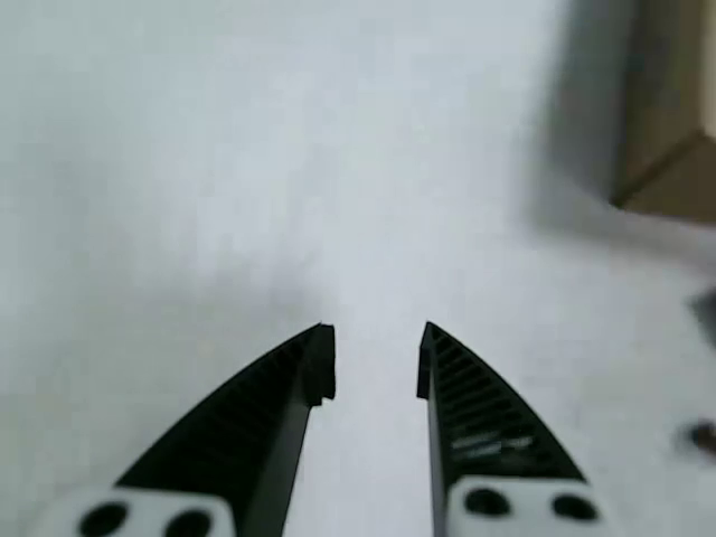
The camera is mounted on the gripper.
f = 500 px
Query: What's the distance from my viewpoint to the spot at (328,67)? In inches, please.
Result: ~9.0 in
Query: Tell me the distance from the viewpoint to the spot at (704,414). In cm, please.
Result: ~17.5 cm
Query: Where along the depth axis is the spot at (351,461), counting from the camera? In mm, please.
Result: ~168 mm
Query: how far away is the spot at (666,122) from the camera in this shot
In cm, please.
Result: ~17.8 cm
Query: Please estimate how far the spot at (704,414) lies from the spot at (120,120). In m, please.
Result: ~0.252 m
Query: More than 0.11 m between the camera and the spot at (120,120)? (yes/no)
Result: yes
